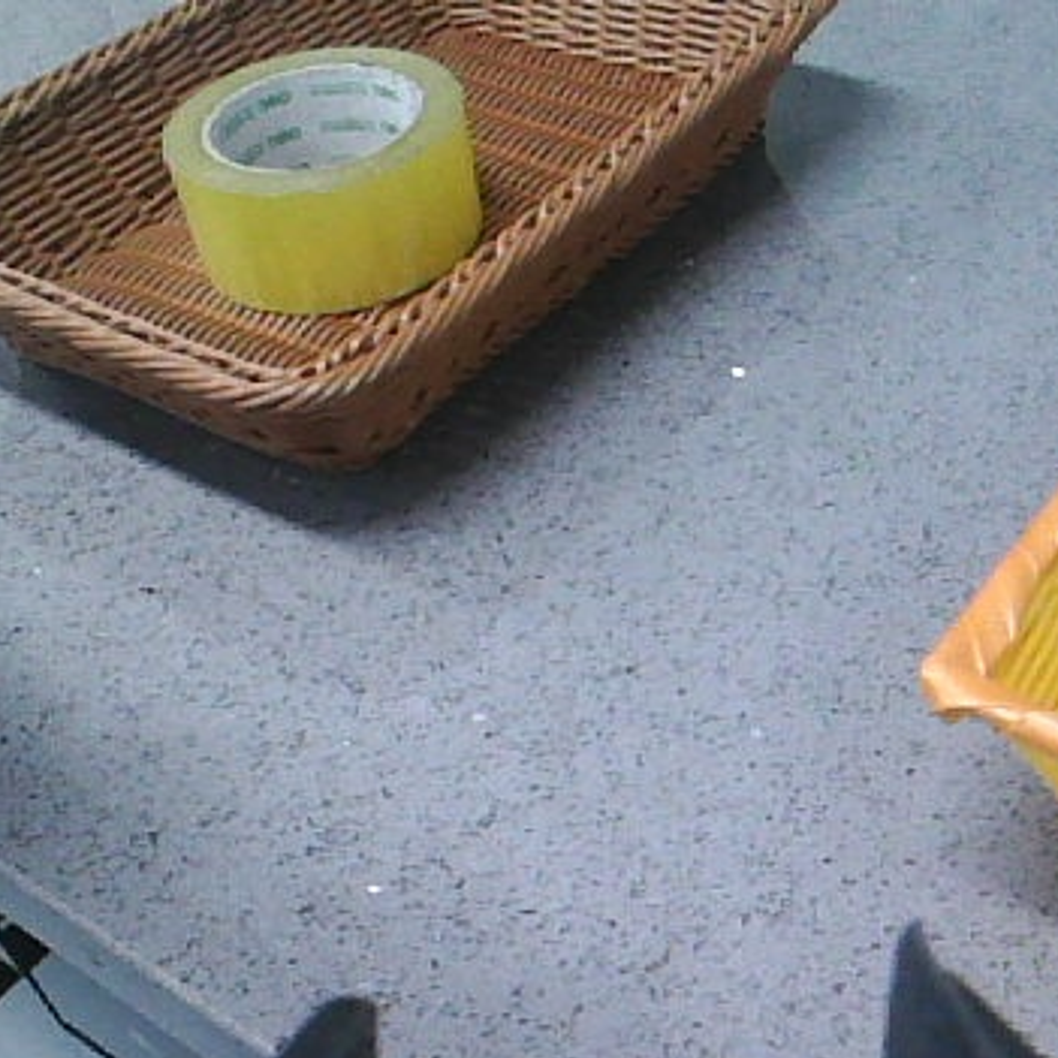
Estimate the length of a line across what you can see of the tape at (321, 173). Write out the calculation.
Physical size: about 10.8 cm
Opposite edges: (183, 210), (476, 152)
Size in pixels = sqrt((476 - 183)^2 + (210 - 152)^2) = 299 px
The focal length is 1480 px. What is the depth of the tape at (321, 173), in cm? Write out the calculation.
Distance = focal length * physical size / size in pixels = 1480 * 10.8 / 299 = 53.5 cm
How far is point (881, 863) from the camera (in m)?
0.384
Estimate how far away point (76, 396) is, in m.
0.552
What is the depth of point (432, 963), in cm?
37.5
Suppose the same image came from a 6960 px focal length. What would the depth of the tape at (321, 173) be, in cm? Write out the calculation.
Distance = focal length * physical size / size in pixels = 6960 * 10.8 / 299 = 251.4 cm
